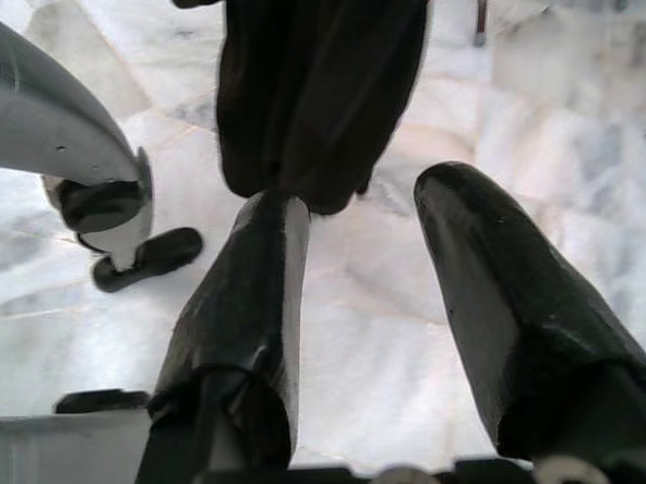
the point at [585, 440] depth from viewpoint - 2.6 in
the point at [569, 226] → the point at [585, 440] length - 38.9 in
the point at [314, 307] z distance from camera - 32.0 in
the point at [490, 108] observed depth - 40.1 in
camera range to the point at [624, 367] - 2.8 in
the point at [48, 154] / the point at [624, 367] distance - 14.7 in
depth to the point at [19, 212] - 31.8 in
